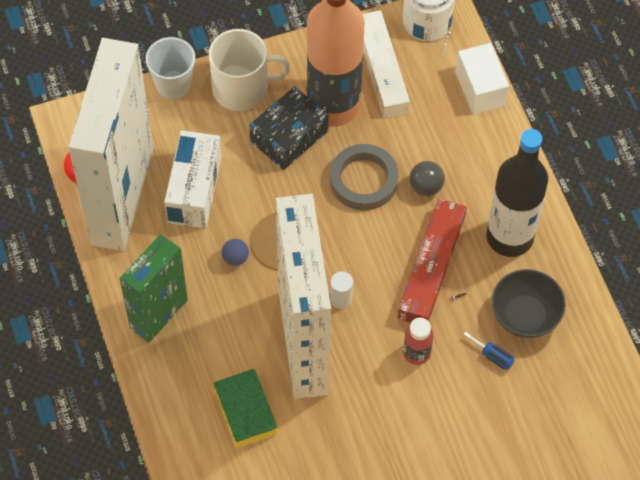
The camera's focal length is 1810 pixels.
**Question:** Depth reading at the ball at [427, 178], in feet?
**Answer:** ~9.3 ft

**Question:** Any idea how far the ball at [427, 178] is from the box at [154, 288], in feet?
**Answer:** ~1.6 ft

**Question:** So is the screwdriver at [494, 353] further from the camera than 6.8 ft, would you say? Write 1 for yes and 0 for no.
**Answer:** 1

